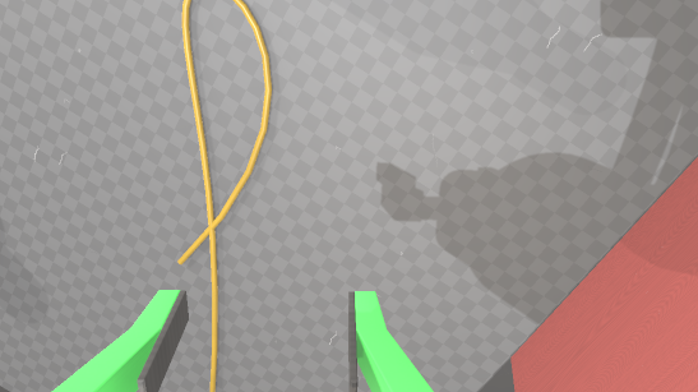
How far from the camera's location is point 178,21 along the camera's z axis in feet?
1.201

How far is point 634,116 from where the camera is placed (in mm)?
335

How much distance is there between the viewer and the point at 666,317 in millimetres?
735

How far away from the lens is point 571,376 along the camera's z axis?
0.857m

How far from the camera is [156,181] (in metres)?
0.413

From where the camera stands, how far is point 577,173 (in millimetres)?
353

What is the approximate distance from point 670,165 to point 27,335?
0.513m

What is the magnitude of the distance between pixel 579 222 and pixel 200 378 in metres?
0.321

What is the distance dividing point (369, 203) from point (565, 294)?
0.481ft

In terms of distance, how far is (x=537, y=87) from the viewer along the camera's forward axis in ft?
1.113

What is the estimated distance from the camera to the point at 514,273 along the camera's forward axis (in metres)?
0.386

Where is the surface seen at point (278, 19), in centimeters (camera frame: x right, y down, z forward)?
(-4.4, -11.1, 35.4)

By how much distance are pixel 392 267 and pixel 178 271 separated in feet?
0.545

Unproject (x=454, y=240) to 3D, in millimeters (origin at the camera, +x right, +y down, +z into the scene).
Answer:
(72, 30, 386)

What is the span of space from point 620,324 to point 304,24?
27.12 inches

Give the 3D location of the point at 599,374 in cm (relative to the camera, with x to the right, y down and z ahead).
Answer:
(35.0, 25.0, 79.6)

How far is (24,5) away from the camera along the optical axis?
38.2 cm

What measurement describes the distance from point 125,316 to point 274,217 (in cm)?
16.3
